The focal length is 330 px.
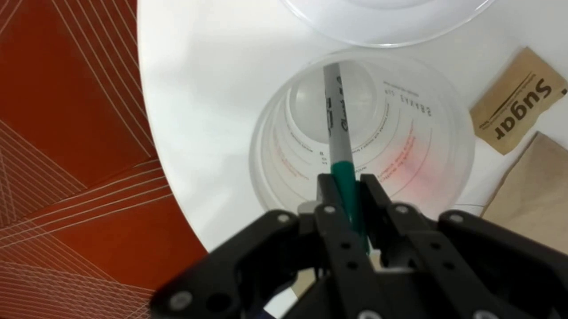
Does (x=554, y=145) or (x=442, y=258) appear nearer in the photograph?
(x=442, y=258)

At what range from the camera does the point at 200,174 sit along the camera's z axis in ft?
0.910

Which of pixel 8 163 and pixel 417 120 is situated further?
pixel 8 163

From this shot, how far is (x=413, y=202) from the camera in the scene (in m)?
0.242

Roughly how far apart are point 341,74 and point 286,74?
41 millimetres

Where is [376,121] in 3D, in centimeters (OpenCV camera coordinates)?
(6.3, -2.8, 23.2)

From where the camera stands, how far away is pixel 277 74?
0.240 metres

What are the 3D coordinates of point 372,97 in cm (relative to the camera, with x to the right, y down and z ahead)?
(6.0, -4.5, 22.8)

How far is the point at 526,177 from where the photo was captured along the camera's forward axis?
256mm

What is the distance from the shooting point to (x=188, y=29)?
23.1cm

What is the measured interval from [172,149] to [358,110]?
0.499ft

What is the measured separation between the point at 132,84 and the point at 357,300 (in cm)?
57.1

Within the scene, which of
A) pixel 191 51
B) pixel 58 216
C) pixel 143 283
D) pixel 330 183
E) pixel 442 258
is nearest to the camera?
pixel 442 258

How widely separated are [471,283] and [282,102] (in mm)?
170

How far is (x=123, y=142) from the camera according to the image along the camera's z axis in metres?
0.584

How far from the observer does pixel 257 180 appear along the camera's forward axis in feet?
0.767

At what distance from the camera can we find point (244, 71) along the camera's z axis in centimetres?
24.1

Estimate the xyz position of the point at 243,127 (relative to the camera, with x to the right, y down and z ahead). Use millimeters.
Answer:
(-35, -26, 258)

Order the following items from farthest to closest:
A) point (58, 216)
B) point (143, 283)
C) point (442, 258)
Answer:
point (143, 283) > point (58, 216) > point (442, 258)

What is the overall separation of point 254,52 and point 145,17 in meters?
0.080

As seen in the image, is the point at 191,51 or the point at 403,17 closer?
the point at 403,17

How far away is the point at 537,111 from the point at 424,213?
10.9 cm

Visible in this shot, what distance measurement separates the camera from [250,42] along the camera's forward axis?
23.2cm
